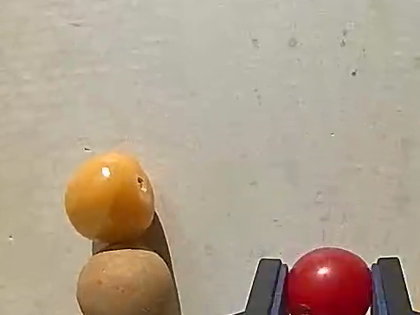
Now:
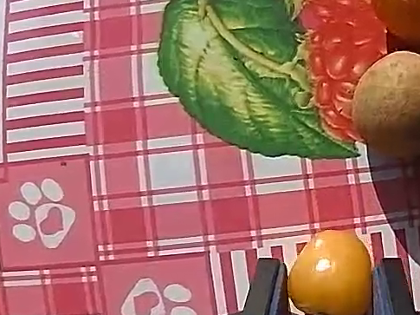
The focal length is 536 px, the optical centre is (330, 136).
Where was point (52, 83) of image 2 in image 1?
out of view
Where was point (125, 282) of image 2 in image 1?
out of view
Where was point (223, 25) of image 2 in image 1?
out of view
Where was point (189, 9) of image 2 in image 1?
out of view
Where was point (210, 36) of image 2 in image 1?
out of view
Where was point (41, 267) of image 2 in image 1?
out of view
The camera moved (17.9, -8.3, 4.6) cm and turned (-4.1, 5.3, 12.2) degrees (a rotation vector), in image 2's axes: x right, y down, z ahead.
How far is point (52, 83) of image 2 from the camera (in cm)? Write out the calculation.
In image 1: out of view, so can't triangulate
Estimated depth ~ 13.1 cm
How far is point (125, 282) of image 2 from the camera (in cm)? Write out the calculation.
In image 1: out of view, so can't triangulate
Estimated depth ~ 12.7 cm
